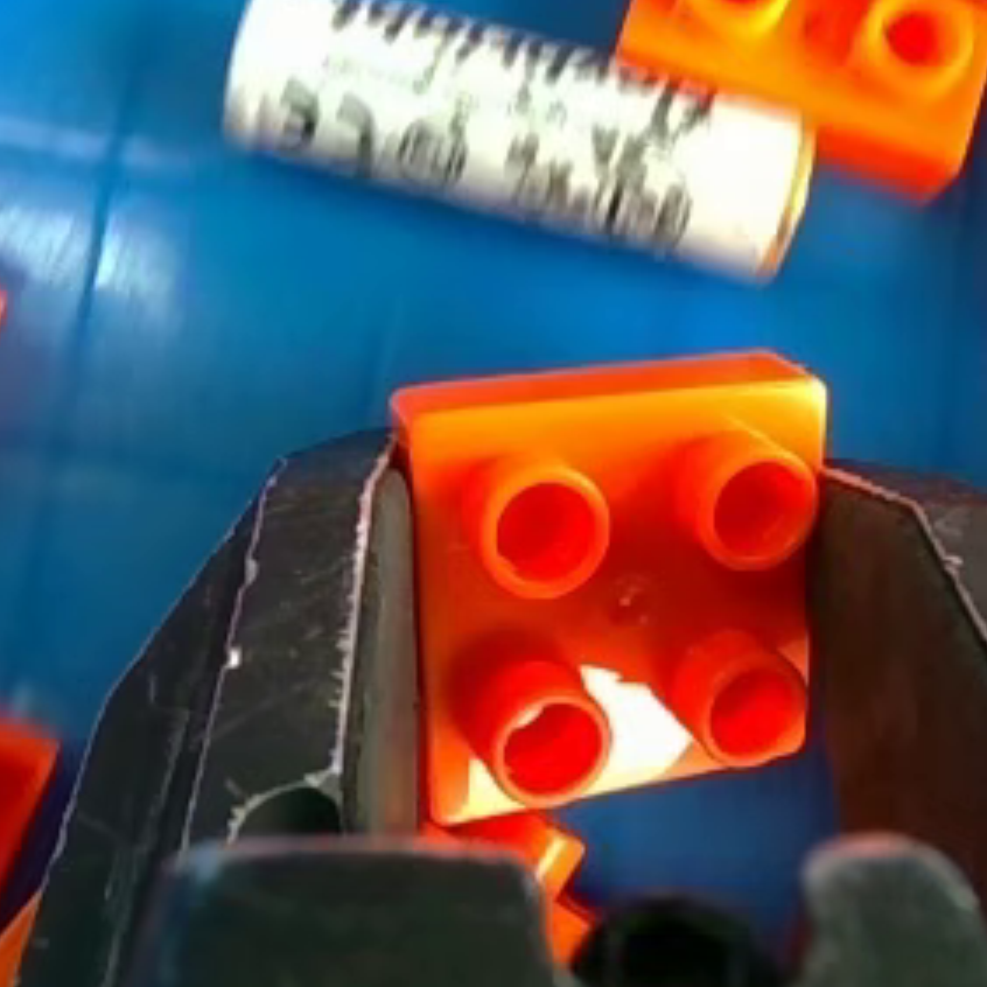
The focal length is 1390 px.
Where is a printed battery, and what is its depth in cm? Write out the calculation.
Location: (516, 124)
Opposite edges: (233, 52), (802, 201)
Size in pixels = sqrt((802 - 233)**2 + (201 - 52)**2) = 588 px
Actual size ~ 4.6 cm
Depth = focal length * actual size / size in pixels = 1390 * 4.6 / 588 = 10.9 cm
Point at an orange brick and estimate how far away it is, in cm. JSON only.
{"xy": [610, 572], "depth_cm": 10.5}
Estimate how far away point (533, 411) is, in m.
0.103
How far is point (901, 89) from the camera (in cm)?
11.2
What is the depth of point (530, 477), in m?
0.100
